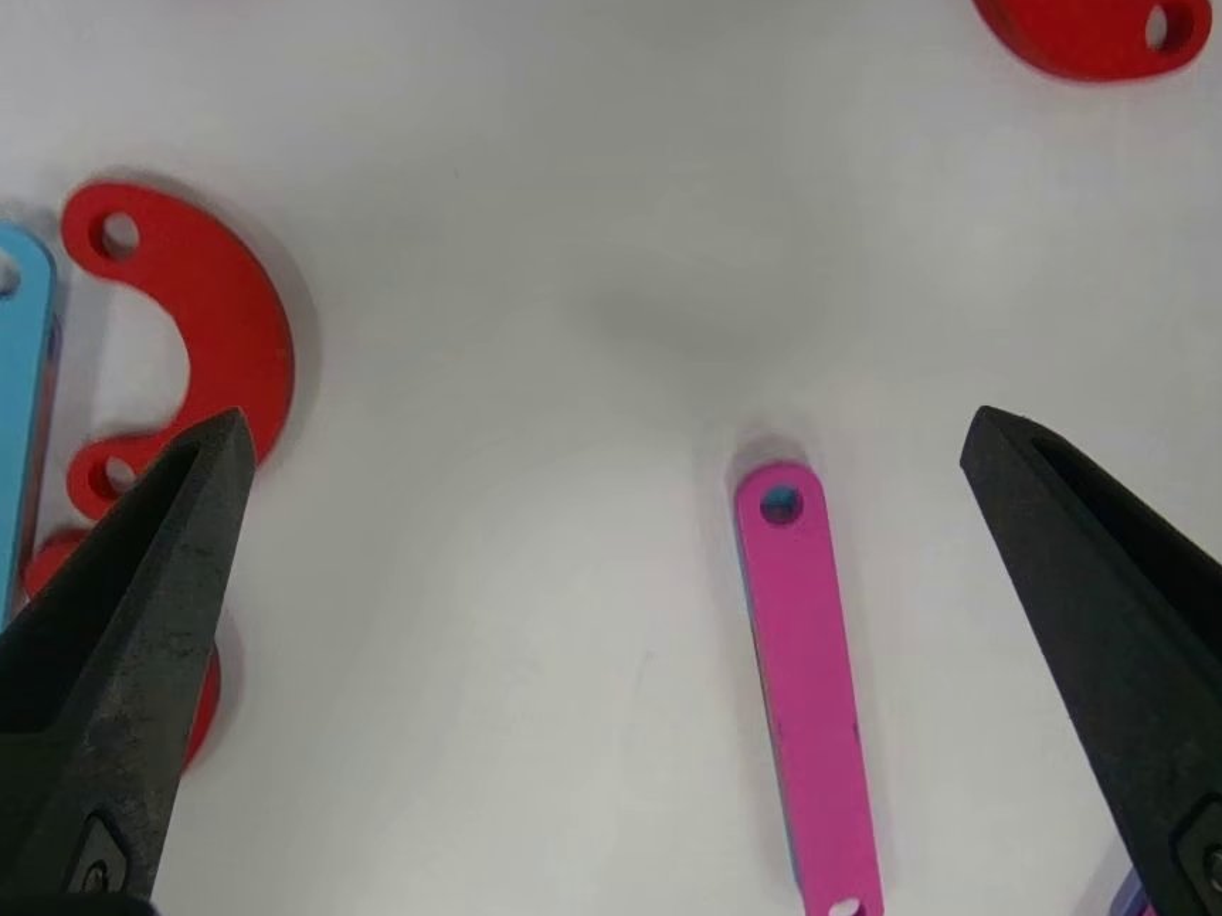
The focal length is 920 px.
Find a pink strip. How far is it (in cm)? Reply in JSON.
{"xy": [778, 504], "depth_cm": 20.9}
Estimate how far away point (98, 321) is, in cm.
19.2
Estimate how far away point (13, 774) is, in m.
0.070
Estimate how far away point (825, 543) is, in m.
0.205
